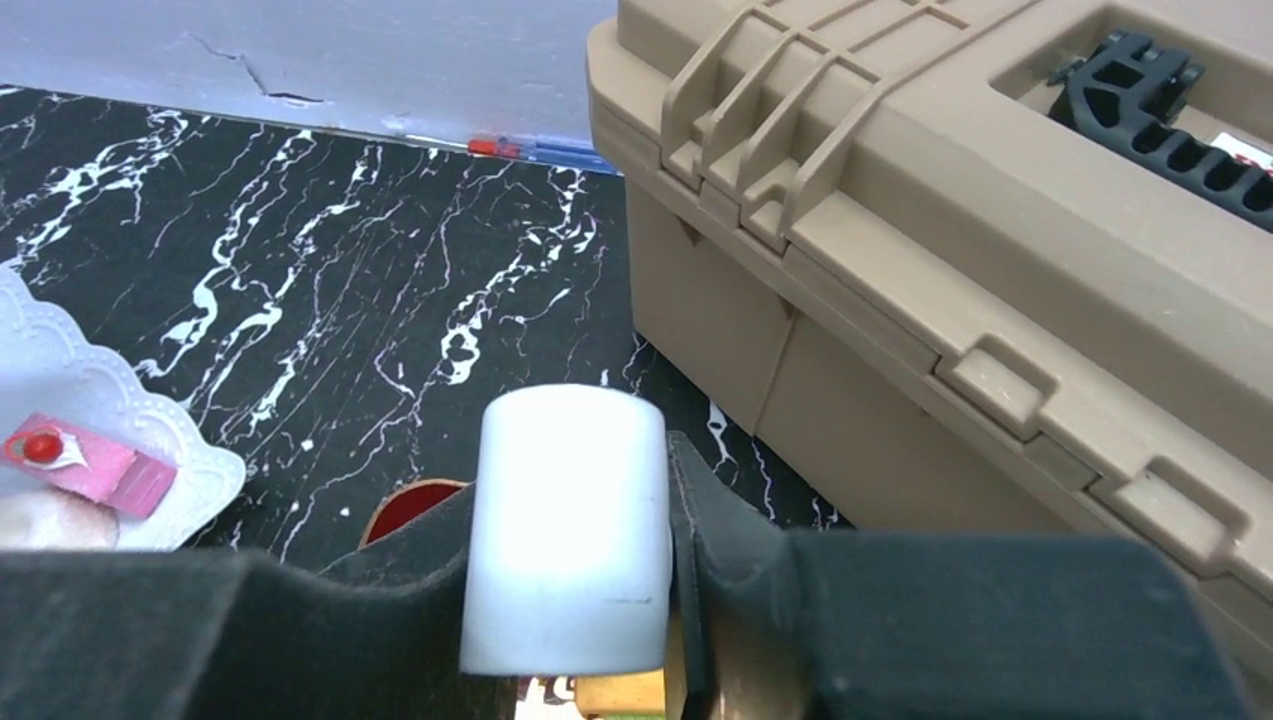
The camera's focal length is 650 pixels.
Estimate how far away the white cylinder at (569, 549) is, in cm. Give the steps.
True size ≈ 3.9 cm
Endpoints: (563, 674), (579, 385)
Size in pixels = √((579 - 563)² + (674 - 385)²) = 289 px
Distance from the camera = focal length · true size / size in pixels = 650 · 3.9 / 289 = 8.8 cm
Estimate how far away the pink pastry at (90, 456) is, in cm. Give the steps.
True size ≈ 2.8 cm
Endpoints: (76, 494), (99, 435)
Size in pixels = √((99 - 76)² + (494 - 435)²) = 63 px
Distance from the camera = focal length · true size / size in pixels = 650 · 2.8 / 63 = 28.9 cm
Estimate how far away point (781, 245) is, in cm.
21.0
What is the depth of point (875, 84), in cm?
18.7
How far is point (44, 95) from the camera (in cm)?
52.2
